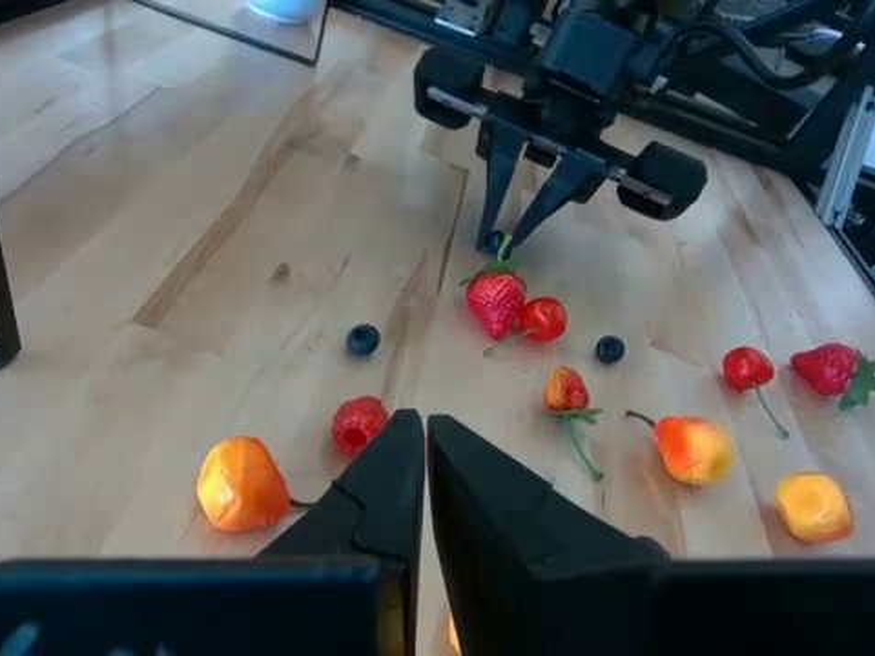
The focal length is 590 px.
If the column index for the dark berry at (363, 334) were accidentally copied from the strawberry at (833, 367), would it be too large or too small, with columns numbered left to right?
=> too large
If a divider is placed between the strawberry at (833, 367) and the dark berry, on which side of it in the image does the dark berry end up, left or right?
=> left
